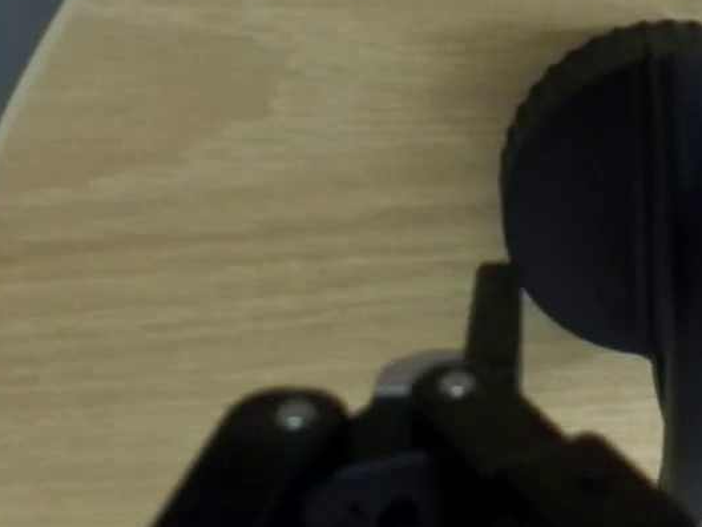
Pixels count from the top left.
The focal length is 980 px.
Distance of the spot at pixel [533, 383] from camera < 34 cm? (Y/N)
Y

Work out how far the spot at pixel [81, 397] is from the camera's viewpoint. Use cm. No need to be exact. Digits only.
24

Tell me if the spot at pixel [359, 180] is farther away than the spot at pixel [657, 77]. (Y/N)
Y

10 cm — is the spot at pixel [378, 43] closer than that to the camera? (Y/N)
N

